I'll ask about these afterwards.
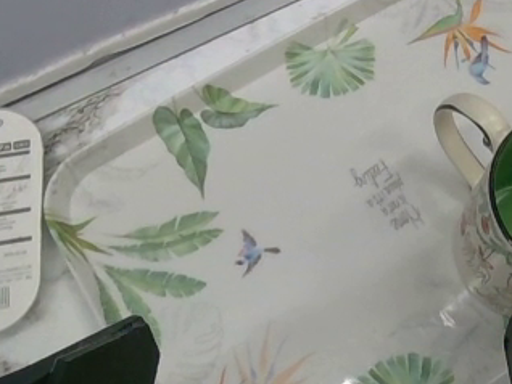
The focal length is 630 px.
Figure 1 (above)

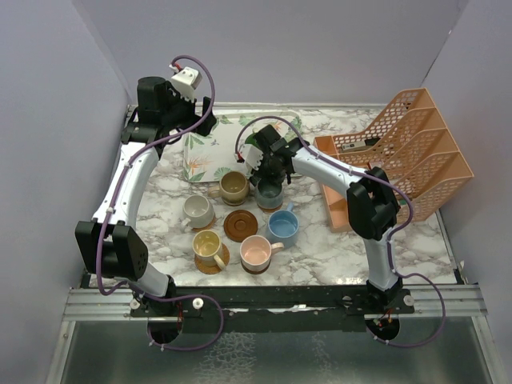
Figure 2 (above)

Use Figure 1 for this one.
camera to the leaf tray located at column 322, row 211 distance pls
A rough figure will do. Roughly 45 cm.
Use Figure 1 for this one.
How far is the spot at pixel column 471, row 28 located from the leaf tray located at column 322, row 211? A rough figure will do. Roughly 19 cm.
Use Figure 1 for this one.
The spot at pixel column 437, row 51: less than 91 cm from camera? Yes.
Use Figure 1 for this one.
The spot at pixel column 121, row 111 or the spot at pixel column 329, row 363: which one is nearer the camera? The spot at pixel column 329, row 363.
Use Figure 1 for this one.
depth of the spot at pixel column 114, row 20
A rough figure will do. Roughly 53 cm.
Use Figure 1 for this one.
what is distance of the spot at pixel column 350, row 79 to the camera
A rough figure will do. Roughly 49 cm.
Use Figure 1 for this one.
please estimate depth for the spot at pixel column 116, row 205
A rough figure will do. Roughly 48 cm.
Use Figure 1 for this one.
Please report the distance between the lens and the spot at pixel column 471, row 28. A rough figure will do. Roughly 49 cm.
